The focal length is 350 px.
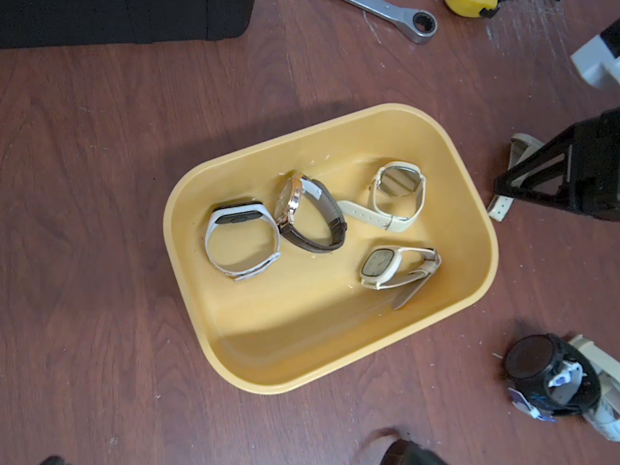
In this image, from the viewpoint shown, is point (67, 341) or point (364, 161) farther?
point (364, 161)

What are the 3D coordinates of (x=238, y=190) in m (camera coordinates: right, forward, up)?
(-0.066, 0.306, 0.034)

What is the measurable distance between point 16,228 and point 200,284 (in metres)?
0.161

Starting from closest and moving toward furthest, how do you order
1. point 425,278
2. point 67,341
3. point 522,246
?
point 67,341 < point 425,278 < point 522,246

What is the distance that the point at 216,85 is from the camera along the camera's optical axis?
0.345 m

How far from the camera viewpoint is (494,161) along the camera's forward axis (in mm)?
416

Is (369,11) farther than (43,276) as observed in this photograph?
Yes

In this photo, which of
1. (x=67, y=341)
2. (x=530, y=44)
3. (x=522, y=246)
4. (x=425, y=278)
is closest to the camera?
(x=67, y=341)

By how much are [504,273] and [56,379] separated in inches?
16.39

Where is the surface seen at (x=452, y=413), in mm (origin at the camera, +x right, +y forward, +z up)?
(122, 331, -151)

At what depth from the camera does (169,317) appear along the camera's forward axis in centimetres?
27.6

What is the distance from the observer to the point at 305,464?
28.0cm

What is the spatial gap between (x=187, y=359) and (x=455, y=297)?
0.744 feet

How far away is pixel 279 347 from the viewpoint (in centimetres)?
29.7

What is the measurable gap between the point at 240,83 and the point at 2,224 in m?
0.249

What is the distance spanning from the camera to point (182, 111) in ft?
1.074

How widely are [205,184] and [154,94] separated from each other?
4.82 inches

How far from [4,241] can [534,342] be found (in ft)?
1.526

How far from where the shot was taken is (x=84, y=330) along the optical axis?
0.827ft

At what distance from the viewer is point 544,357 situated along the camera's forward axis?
0.329 m

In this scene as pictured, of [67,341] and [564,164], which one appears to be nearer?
[67,341]

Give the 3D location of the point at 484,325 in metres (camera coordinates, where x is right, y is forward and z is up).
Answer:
(0.158, 0.363, -0.084)

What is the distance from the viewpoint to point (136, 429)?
0.808 ft
